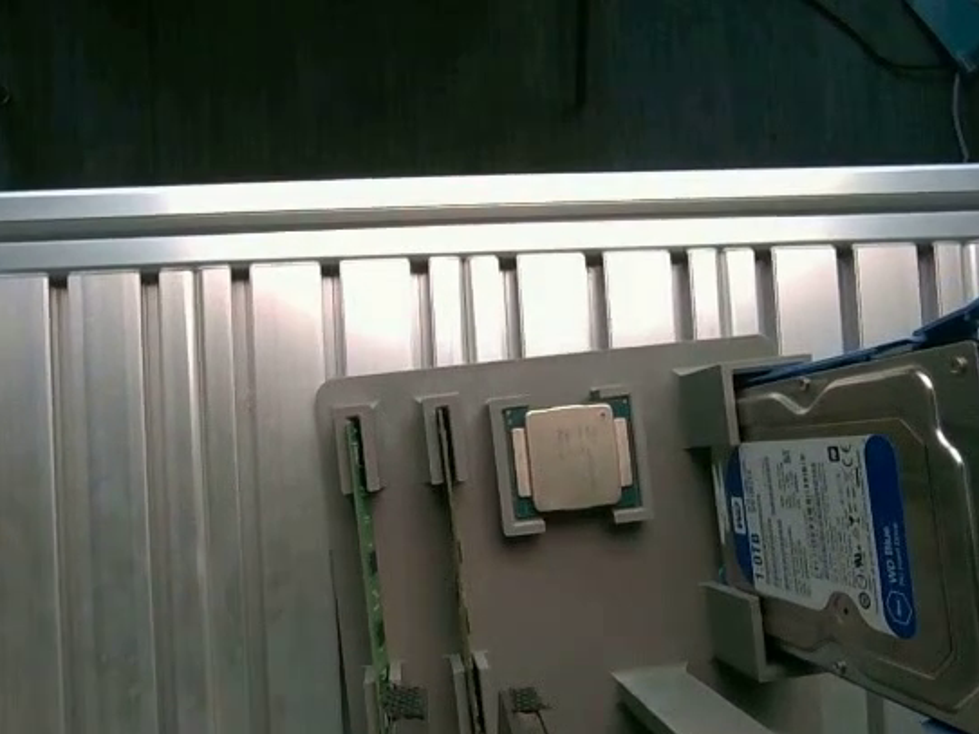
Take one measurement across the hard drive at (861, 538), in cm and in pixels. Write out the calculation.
Actual size ≈ 10.3 cm
Edges: (861, 358), (861, 684)
Size in pixels = 684 - 358 = 326 px
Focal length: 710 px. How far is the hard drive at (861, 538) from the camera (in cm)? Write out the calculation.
Distance from the camera = focal length · actual size / size in pixels = 710 · 10.3 / 326 = 22.4 cm
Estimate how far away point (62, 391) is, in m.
0.31
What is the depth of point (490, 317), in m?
0.32
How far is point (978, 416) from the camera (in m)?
0.17
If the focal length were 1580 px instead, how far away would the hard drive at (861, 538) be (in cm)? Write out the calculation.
Distance from the camera = focal length · actual size / size in pixels = 1580 · 10.3 / 326 = 49.9 cm
